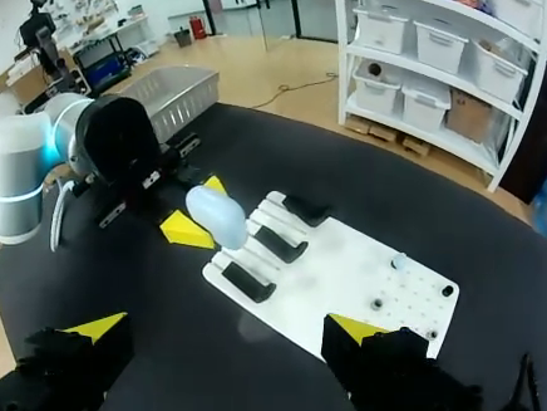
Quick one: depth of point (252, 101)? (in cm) Around 206.9 centimetres.
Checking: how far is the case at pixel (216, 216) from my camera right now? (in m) The depth is 0.181 metres.
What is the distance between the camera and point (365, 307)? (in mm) Its depth is about 268 millimetres.
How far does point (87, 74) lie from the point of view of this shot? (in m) I'd estimate 2.577 metres.
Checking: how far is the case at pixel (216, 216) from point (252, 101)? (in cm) Best guess: 208.0 centimetres.
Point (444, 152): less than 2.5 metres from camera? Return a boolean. true
